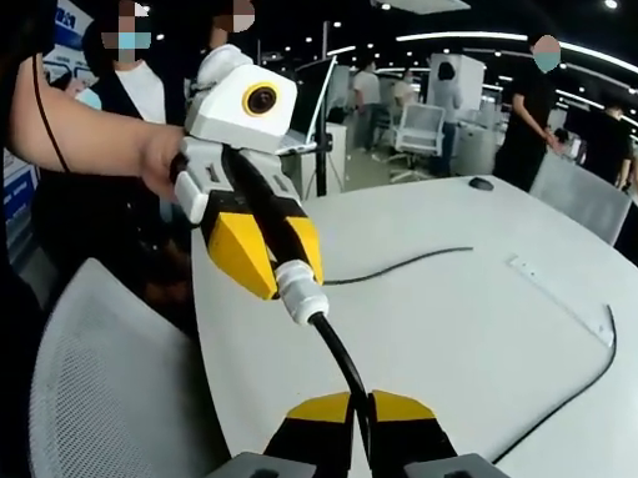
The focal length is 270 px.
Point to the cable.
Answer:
(340,350)

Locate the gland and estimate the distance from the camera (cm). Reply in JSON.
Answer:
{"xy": [300, 293], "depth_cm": 11.9}

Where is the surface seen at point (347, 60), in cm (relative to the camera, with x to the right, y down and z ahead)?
(43.9, -356.9, 436.7)

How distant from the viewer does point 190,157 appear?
0.158 meters

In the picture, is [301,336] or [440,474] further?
[301,336]

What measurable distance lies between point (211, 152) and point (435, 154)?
111.90 inches

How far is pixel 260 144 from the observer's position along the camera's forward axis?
20.3cm

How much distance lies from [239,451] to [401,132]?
9.336 feet

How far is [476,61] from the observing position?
11.126 feet

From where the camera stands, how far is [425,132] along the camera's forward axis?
247.2 cm

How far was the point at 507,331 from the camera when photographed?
11.97 inches

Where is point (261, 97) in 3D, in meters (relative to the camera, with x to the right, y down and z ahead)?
(-0.046, -0.107, 0.177)

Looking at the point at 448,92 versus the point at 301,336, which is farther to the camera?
the point at 448,92

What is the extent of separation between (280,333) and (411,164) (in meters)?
3.472

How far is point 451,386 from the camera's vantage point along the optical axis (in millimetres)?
248

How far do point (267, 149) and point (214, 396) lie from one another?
0.271m

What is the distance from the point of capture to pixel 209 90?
0.161 metres

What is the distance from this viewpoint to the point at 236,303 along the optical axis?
1.263ft

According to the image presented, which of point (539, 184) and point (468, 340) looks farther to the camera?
point (539, 184)
